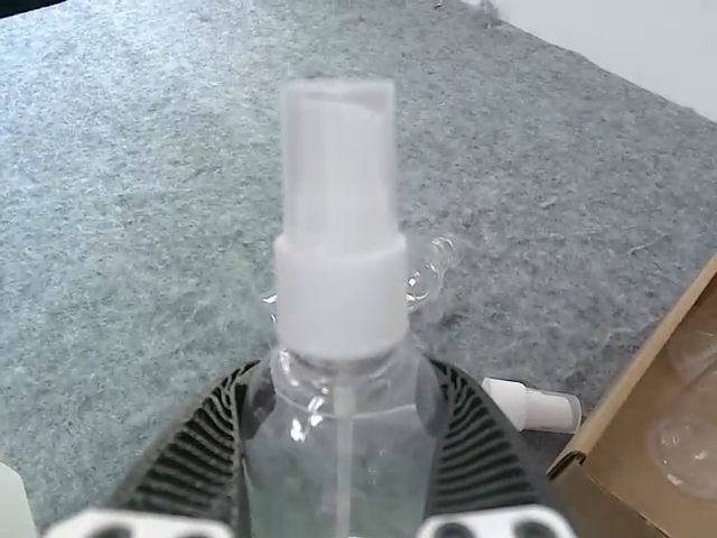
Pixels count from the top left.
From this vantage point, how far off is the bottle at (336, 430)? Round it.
~4in
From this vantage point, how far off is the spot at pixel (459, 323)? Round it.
~11in
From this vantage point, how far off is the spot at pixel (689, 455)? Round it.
~10in
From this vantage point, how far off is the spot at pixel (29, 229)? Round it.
~13in
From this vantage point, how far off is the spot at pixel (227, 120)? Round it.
~15in
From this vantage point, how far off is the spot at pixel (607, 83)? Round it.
~17in
